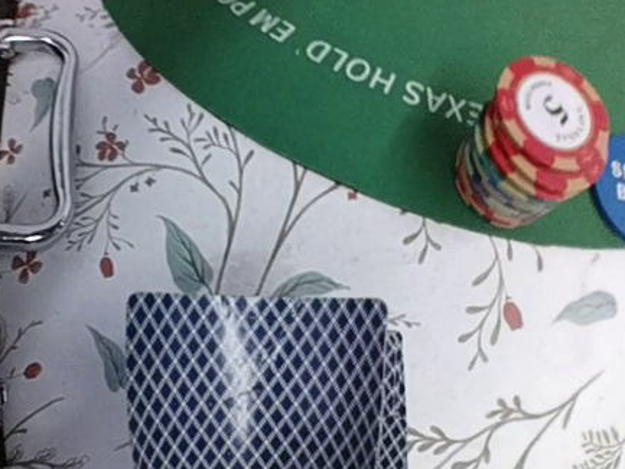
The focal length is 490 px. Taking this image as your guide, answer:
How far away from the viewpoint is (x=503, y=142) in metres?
0.14

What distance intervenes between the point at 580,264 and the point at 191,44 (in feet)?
0.60

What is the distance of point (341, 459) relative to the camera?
0.10 m

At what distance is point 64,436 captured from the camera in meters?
0.15

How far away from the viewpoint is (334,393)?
0.318 ft

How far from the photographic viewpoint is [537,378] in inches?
6.25

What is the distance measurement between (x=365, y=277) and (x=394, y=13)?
0.384ft

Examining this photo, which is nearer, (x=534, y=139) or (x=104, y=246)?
(x=534, y=139)

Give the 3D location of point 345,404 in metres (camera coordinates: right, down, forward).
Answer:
(0.007, 0.035, 0.097)

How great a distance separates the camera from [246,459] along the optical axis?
0.298 feet

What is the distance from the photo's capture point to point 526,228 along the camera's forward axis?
0.567 feet

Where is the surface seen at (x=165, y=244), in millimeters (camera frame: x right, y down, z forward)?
(-53, 3, 172)

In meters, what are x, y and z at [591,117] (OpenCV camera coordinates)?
(0.089, -0.037, 0.137)

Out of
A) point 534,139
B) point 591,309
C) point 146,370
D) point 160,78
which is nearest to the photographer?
point 146,370

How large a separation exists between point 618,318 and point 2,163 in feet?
0.86

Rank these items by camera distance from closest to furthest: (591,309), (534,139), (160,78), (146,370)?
1. (146,370)
2. (534,139)
3. (591,309)
4. (160,78)

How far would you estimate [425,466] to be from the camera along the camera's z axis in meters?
0.15

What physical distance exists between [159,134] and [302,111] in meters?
0.06

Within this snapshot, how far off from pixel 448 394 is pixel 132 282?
4.64 inches

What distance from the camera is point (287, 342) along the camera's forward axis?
96 mm

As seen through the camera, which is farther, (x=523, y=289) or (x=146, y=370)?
(x=523, y=289)

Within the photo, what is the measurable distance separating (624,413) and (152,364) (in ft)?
0.56

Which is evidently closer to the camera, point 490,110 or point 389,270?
point 490,110
